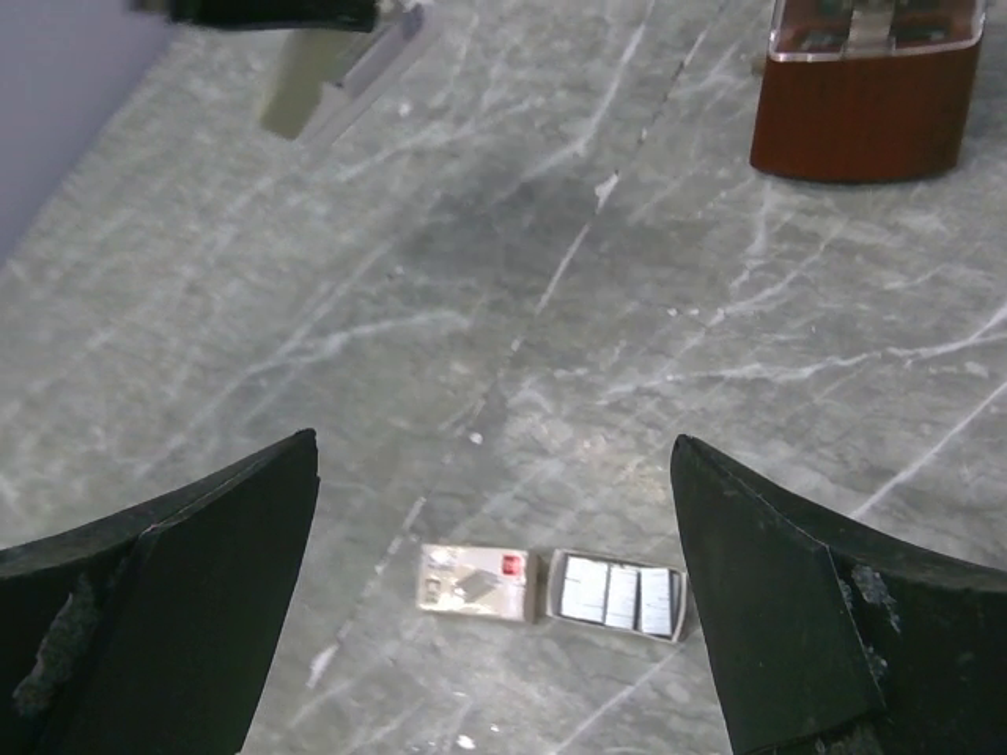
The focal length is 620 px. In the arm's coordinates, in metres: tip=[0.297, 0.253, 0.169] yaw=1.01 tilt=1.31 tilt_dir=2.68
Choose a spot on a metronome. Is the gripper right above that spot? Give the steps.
Metronome: at (869, 79)
Spot straight below the gripper: (628, 545)
Offset right in the image ≈ 0.129 m
Offset up in the image ≈ 0.178 m
Image right, in the arm's axes = (cos(yaw), sin(yaw)) = (cos(1.01), sin(1.01)) = (0.532, 0.847)
Image up, in the arm's axes = (-sin(yaw), cos(yaw)) = (-0.847, 0.532)
Move = offset right · image right + offset up · image up = 0.129 · (0.532, 0.847) + 0.178 · (-0.847, 0.532) = (-0.082, 0.204) m
New position = tip + move = (0.297, 0.253) + (-0.082, 0.204) = (0.215, 0.457) m
Distance to move = √((-0.082)² + 0.204²) = 0.220 m
Lined up (within 0.02 m)? 0.220 ≥ 0.02, so no
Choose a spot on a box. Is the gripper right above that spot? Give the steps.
Box: at (466, 581)
Spot straight below the gripper: (628, 545)
Offset right in the image ≈ -0.073 m
Offset up in the image ≈ -0.015 m
Image right, in the arm's axes = (cos(yaw), sin(yaw)) = (cos(1.01), sin(1.01)) = (0.532, 0.847)
Image up, in the arm's axes = (-sin(yaw), cos(yaw)) = (-0.847, 0.532)
Move = offset right · image right + offset up · image up = -0.073 · (0.532, 0.847) + (-0.015) · (-0.847, 0.532) = (-0.026, -0.070) m
New position = tip + move = (0.297, 0.253) + (-0.026, -0.070) = (0.271, 0.183) m
Distance to move = √((-0.026)² + (-0.070)²) = 0.075 m
Lined up (within 0.02 m)? 0.075 ≥ 0.02, so no
